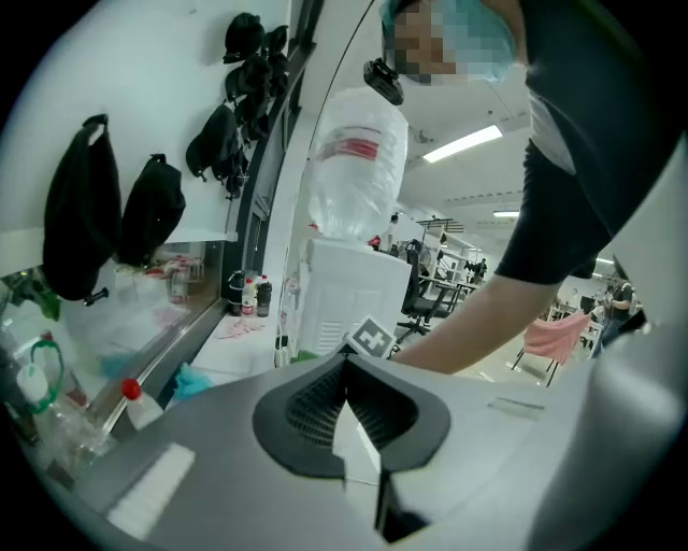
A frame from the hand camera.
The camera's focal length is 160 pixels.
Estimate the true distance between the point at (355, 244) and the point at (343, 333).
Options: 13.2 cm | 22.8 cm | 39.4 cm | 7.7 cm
22.8 cm

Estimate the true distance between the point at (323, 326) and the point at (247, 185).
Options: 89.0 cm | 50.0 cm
89.0 cm

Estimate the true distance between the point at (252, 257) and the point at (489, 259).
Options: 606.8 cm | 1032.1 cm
606.8 cm

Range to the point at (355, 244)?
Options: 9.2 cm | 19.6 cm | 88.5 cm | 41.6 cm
41.6 cm

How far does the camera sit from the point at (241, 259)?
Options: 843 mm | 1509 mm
843 mm

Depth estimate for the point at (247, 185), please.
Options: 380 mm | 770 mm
770 mm

